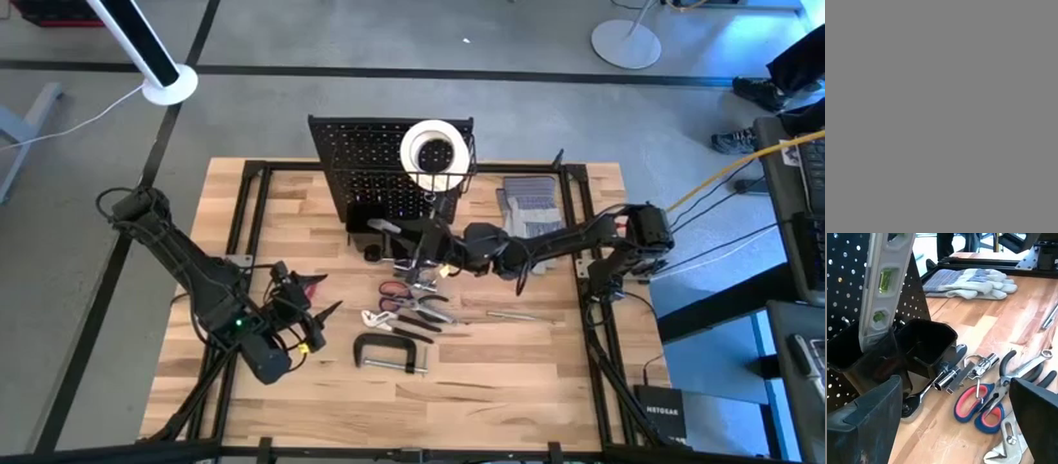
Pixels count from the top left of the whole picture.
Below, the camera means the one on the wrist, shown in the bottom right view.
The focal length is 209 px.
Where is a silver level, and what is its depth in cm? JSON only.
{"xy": [880, 297], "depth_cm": 24.3}
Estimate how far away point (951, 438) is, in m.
0.309
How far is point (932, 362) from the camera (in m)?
0.372
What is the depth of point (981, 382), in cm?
37.2
